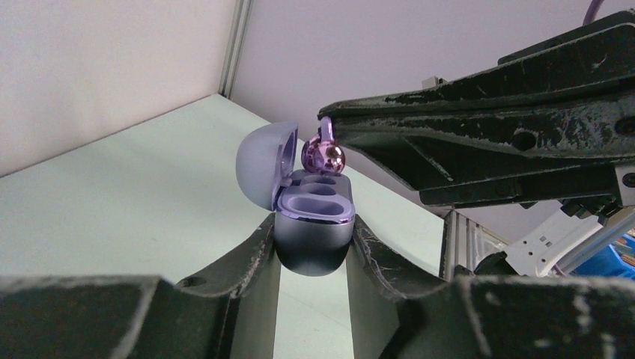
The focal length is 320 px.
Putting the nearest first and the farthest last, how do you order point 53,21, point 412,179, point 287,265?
point 287,265, point 412,179, point 53,21

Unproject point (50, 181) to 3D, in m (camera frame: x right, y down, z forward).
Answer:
(-0.425, 0.003, 0.503)

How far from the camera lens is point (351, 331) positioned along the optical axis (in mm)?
41

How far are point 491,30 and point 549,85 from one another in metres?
0.653

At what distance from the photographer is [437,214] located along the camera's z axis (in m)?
0.887

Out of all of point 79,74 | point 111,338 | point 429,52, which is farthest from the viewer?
point 429,52

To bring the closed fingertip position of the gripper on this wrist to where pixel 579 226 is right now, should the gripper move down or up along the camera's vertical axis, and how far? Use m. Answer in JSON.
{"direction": "down", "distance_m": 0.048}

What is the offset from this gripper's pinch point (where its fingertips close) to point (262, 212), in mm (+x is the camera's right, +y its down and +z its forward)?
(-108, 43, 471)

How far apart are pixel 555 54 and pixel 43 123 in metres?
0.653

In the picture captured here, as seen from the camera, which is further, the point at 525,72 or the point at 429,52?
the point at 429,52

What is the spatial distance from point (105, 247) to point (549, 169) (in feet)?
1.723

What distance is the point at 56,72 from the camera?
484 mm

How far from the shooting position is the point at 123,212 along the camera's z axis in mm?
510

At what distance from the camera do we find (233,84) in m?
0.937

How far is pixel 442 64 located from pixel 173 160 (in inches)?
24.15

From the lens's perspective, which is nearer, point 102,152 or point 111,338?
point 111,338

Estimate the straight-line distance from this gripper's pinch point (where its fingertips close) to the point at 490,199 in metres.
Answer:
0.089

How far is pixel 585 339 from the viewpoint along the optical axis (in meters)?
0.031

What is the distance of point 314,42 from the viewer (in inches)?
31.50

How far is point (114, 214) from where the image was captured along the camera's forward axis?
0.501 m

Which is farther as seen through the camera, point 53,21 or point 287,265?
point 53,21

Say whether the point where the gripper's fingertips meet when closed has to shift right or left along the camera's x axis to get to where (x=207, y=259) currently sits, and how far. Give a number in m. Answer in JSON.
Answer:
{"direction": "left", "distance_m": 0.174}

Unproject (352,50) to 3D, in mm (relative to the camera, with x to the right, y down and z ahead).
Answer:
(79, -313, 776)

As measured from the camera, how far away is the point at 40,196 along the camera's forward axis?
1.569 feet

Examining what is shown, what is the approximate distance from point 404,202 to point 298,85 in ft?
1.372

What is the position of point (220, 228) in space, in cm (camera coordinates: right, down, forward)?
(-17.1, 8.4, 55.5)

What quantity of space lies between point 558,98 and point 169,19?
0.701 m
